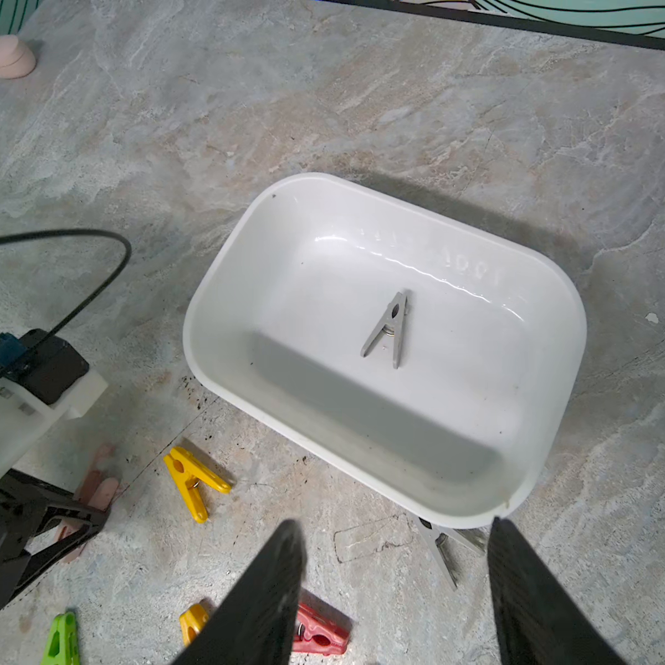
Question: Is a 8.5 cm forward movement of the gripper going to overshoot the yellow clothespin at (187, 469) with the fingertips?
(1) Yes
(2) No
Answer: 2

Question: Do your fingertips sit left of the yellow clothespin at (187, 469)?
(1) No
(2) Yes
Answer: 1

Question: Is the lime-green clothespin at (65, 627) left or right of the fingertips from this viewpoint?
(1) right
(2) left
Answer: 2

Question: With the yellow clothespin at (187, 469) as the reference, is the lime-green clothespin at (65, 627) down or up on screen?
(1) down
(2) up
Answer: 1

